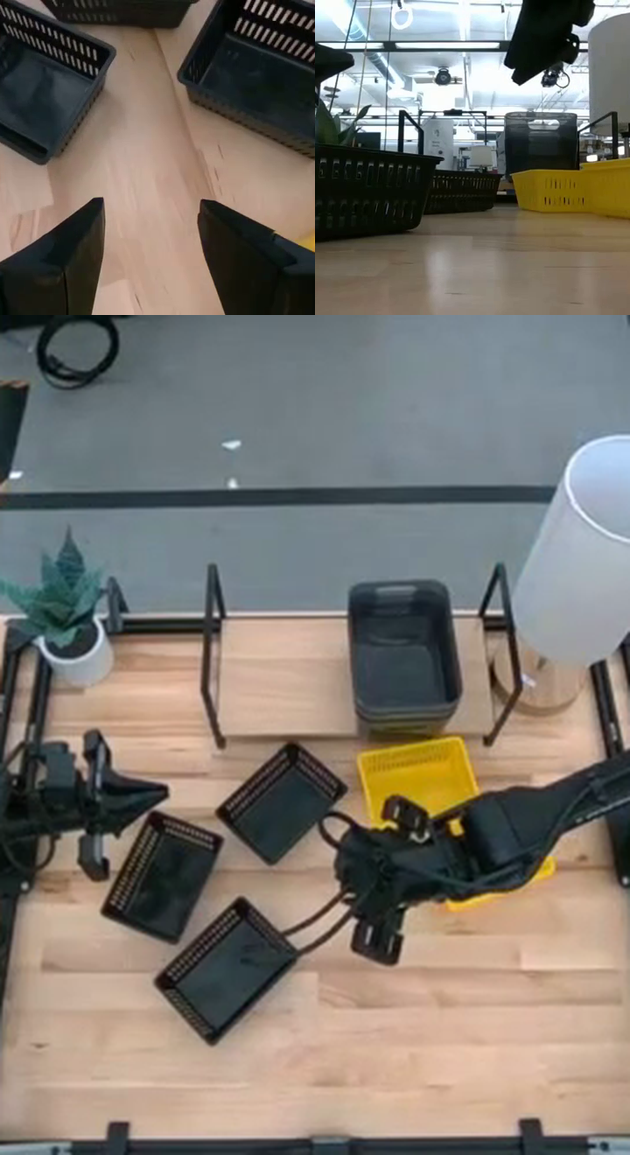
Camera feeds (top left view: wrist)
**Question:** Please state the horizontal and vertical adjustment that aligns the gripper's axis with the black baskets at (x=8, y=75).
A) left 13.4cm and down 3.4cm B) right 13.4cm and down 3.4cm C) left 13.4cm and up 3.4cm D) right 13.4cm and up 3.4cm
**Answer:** C

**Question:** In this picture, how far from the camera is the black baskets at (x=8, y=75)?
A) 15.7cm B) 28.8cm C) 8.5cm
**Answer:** B

